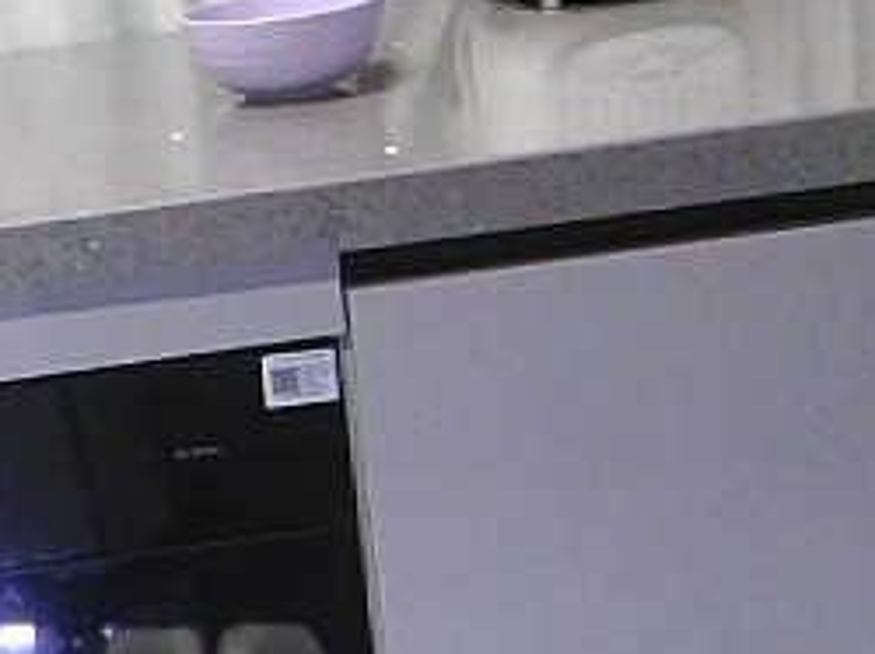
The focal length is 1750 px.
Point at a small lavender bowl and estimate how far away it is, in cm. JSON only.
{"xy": [292, 43], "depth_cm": 107.7}
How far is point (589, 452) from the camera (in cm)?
96.4
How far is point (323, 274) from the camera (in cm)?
92.7
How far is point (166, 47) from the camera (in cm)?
140.9
